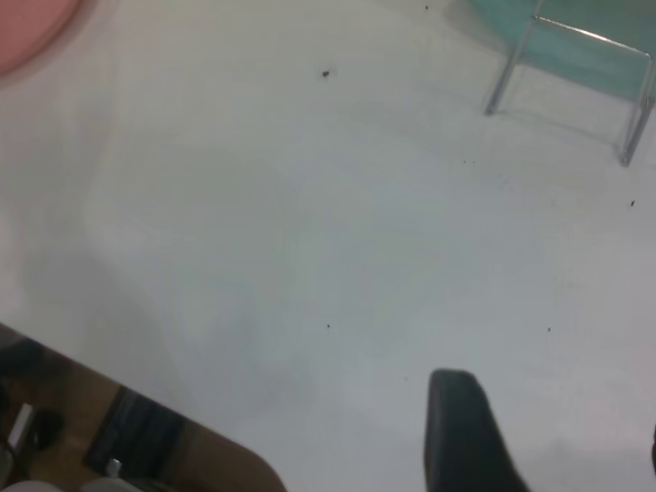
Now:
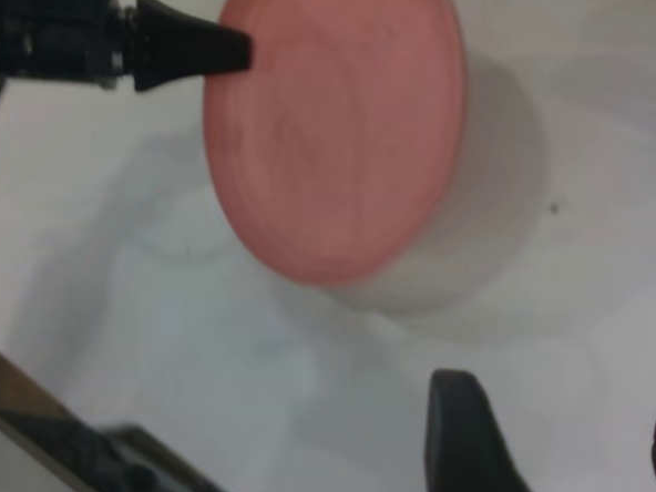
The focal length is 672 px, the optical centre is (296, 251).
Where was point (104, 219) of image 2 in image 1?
out of view
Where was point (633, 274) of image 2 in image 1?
[382, 134]
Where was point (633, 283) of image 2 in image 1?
[382, 141]
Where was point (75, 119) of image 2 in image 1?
out of view
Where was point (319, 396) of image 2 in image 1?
[106, 236]
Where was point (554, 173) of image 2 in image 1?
[328, 50]
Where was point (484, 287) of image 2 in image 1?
[265, 142]
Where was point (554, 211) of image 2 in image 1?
[326, 81]
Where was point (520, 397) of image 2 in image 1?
[289, 230]
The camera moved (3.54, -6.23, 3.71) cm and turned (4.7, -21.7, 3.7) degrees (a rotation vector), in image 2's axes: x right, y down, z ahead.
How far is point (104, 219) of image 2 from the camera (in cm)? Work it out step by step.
Match in image 1: out of view, so can't triangulate
Depth by eye ≈ 62.9 cm
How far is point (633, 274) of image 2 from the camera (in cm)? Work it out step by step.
Match in image 1: (382, 134)
Lens distortion: small
With the camera's turn undone = (382, 134) rotated by (-4.7, 21.7, -3.7) degrees = (658, 164)
Parallax in y = 164 - 274 = -110 px
Pixels from centre = 164 - 251 = -87 px
Depth = (focal length * move down - pixels from centre * move ahead) / parallax = (672 * (-6.23) - (-87) * 3.71) / (-110) = (-4186.56 - (-322.77)) / (-110) = -3863.79 / (-110) = 35.1 cm
